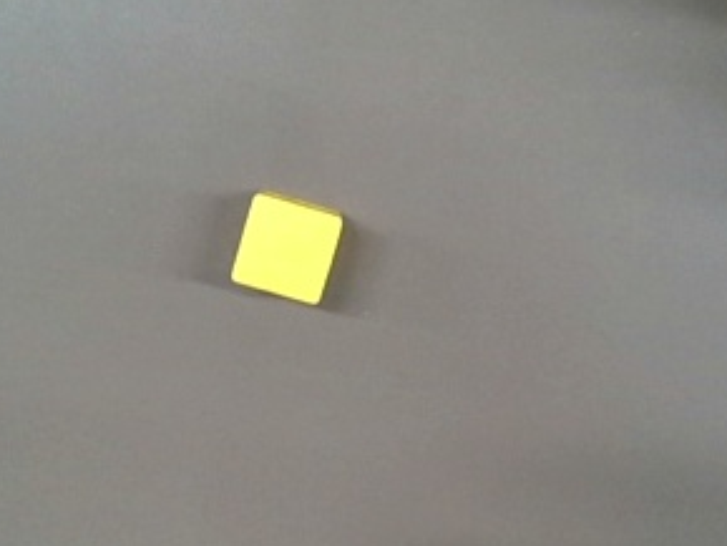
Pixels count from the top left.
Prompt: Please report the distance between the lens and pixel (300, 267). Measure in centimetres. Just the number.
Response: 52.0

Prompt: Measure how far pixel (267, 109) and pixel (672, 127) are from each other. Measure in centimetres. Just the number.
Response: 22.9

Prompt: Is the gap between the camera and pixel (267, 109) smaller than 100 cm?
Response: yes

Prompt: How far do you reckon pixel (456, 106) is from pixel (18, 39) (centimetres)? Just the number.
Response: 25.0

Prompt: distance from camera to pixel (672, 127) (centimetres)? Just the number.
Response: 56.1

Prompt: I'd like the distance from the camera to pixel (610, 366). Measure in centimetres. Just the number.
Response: 57.7

